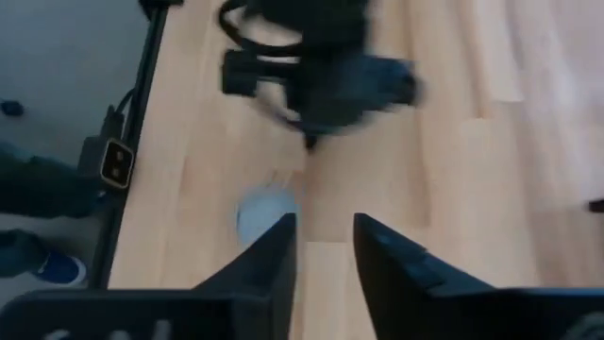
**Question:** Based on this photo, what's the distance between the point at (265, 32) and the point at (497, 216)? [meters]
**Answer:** 0.367 metres

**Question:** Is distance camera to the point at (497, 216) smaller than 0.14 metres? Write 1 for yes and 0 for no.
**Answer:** 0

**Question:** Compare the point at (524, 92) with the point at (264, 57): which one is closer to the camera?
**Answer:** The point at (264, 57)

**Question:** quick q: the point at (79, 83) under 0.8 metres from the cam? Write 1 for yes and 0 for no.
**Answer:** 0

